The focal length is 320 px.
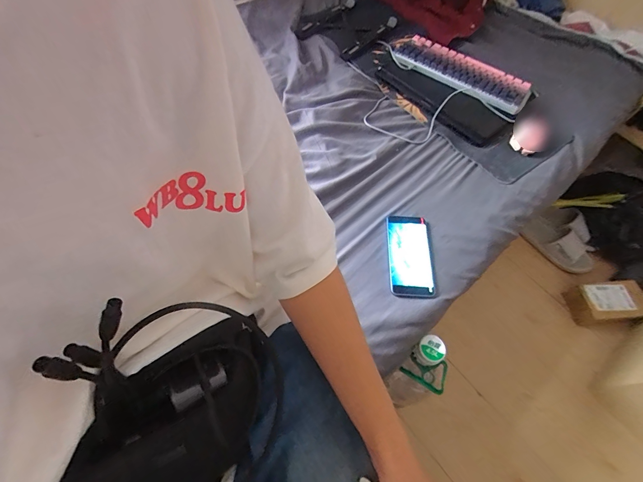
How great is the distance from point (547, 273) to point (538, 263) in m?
0.039

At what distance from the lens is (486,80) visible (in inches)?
33.41

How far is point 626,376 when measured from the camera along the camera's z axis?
0.838m

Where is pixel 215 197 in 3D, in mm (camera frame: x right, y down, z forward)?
(-82, -33, 249)

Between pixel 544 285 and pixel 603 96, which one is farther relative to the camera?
pixel 544 285

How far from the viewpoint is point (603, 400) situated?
0.825m

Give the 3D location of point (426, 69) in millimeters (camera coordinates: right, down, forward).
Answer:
(283, -460, 864)

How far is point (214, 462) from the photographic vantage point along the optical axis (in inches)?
13.56

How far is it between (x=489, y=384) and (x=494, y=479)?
0.208 m

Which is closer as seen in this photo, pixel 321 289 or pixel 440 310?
pixel 321 289

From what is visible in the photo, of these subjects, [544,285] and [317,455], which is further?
[544,285]

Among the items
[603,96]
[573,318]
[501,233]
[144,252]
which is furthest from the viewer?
[573,318]

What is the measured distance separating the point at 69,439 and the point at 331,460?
0.745 feet

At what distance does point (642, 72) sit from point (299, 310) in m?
1.157

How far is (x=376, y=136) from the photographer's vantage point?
0.760m

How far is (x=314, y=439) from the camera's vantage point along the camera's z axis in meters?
0.328

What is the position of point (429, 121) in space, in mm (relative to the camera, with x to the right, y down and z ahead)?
(272, -303, 813)

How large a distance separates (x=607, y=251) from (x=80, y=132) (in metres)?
1.319

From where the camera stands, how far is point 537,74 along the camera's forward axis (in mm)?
909

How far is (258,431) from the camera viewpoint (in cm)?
33.0

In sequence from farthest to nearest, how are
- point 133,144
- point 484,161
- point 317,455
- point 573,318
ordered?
point 573,318 > point 484,161 > point 317,455 > point 133,144

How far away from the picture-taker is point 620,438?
2.572ft

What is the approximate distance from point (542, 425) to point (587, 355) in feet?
0.834
